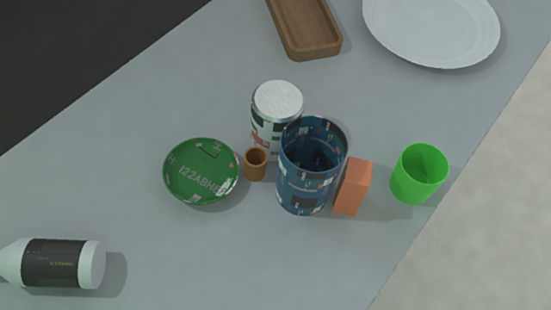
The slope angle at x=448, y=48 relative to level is 0 deg.
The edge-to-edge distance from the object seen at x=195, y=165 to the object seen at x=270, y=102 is 3 cm.
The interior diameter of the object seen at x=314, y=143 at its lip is 8 cm.
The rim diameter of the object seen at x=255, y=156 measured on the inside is 3 cm.
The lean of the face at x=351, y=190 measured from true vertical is 0 deg.
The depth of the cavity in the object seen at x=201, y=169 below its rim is 2 cm.
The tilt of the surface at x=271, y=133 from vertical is 0 deg.
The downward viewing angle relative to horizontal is 58 deg.
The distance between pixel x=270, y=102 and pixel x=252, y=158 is 10 cm.
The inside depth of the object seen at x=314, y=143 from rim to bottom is 13 cm.
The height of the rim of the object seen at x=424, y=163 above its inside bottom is 6 cm.
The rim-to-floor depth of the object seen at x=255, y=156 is 4 cm.
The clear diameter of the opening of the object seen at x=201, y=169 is 10 cm.
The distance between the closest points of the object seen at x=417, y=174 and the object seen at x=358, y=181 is 5 cm.
